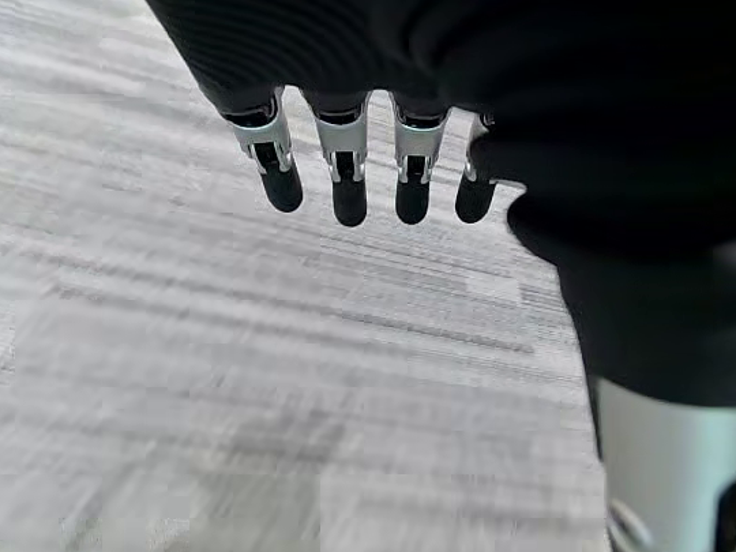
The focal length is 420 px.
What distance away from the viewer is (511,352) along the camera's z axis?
1.421 feet

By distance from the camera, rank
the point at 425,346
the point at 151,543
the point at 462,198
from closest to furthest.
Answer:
1. the point at 462,198
2. the point at 151,543
3. the point at 425,346

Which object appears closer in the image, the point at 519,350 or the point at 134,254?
the point at 134,254

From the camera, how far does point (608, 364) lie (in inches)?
2.62

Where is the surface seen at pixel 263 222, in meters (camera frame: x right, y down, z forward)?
(-0.109, -0.055, 0.454)

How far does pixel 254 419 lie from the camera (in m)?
0.319

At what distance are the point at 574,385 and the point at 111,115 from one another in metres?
0.580

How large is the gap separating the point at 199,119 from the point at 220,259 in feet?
0.733

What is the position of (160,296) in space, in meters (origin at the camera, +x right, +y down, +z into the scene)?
(-0.176, 0.018, 0.365)

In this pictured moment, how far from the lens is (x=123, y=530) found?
0.831 feet

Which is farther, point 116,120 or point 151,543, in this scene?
point 116,120

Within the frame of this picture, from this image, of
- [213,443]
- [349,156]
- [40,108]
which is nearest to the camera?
[349,156]

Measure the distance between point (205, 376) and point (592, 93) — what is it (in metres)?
0.332

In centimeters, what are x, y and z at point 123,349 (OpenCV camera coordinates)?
(-18.6, 5.7, 32.6)

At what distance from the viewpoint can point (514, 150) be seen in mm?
64

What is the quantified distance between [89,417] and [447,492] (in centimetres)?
26.5

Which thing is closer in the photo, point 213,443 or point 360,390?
point 213,443

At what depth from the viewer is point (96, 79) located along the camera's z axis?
52.7 cm

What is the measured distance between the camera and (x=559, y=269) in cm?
6.7

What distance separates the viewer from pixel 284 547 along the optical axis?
27.0 centimetres

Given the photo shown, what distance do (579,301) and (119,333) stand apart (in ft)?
1.158

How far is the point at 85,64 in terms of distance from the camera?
54.0 centimetres
